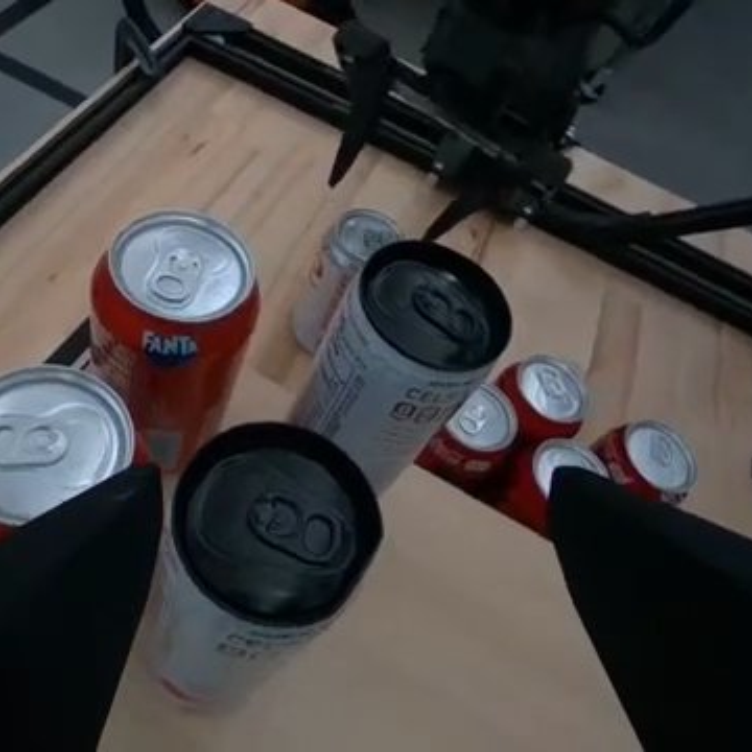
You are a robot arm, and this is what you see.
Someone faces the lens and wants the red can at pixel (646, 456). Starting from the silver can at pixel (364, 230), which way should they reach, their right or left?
left
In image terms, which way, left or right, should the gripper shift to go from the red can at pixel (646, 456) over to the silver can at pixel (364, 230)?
left
